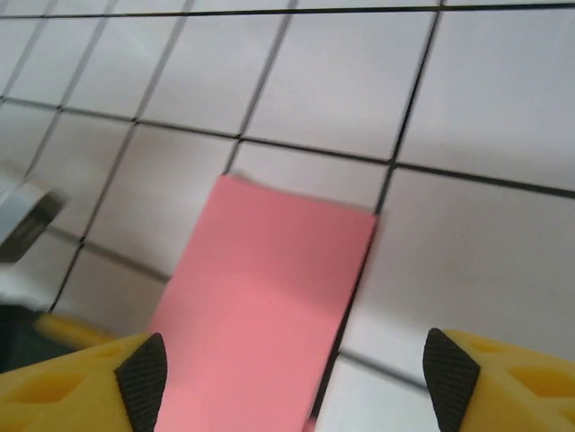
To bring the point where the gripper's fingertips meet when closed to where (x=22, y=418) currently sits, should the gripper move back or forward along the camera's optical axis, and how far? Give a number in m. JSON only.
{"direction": "back", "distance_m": 0.035}

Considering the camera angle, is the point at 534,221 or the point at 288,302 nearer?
the point at 534,221

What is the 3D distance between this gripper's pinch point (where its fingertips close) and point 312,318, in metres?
0.090

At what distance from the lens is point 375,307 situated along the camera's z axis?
0.171 m

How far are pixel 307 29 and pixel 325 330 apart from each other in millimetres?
192

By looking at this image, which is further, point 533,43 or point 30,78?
point 30,78

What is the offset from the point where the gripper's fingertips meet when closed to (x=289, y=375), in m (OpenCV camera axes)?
(-0.001, 0.044, 0.084)

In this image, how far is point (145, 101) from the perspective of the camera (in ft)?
0.906

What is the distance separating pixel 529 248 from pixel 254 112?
171mm

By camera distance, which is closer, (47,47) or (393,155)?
(393,155)

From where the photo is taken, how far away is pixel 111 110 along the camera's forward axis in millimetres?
289

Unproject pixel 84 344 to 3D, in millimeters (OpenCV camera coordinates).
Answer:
(-99, 60, 171)

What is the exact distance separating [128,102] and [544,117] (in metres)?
0.281

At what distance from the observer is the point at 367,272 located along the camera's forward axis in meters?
0.177

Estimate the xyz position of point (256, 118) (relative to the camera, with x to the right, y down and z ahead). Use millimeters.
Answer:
(-20, -66, 231)

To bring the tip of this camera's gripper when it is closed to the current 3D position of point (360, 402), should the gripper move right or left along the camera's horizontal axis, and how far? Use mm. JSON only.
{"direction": "right", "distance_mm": 32}

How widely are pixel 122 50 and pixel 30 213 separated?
20.5 cm

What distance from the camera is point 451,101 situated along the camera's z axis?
186mm

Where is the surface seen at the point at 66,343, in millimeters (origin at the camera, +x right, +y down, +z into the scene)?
(-99, 55, 157)

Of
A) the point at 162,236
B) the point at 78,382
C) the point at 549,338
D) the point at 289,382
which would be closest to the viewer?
the point at 78,382

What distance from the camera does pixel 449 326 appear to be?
15.7 cm

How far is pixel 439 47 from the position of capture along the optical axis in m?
0.197

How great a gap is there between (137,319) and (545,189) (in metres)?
0.232

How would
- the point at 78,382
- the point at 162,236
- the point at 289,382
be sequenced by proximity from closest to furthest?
the point at 78,382, the point at 289,382, the point at 162,236

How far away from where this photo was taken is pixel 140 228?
0.241m

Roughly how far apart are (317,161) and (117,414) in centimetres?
16.2

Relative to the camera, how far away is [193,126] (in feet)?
0.819
